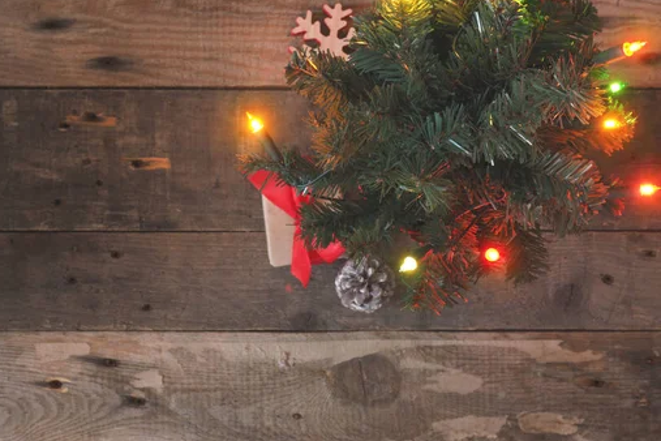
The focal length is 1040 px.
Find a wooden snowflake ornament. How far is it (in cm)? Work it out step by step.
Location: (331, 33)
Edges: (292, 31), (353, 29)
Apparent size = √((353 - 292)² + (31 - 29)²) = 61 px
Real size ≈ 5.6 cm
Depth = focal length · real size / apparent size = 1040 · 5.6 / 61 = 95.5 cm
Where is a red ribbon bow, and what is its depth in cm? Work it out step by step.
Location: (292, 210)
Edges: (265, 171), (317, 264)
Apparent size = √((317 - 265)² + (264 - 171)²) = 107 px
Real size ≈ 9.4 cm
Depth = focal length · real size / apparent size = 1040 · 9.4 / 107 = 91.4 cm
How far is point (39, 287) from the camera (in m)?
0.963
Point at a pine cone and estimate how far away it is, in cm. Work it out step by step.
Location: (365, 285)
Edges: (338, 292), (394, 275)
Apparent size = √((394 - 338)² + (292 - 275)²) = 59 px
Real size ≈ 5.3 cm
Depth = focal length · real size / apparent size = 1040 · 5.3 / 59 = 93.4 cm
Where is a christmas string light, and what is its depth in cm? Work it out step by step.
Location: (618, 52)
Edges: (593, 61), (647, 42)
Apparent size = √((647 - 593)² + (61 - 42)²) = 57 px
Real size ≈ 4.2 cm
Depth = focal length · real size / apparent size = 1040 · 4.2 / 57 = 76.6 cm
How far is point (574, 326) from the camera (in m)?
0.966
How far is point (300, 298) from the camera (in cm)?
96.6
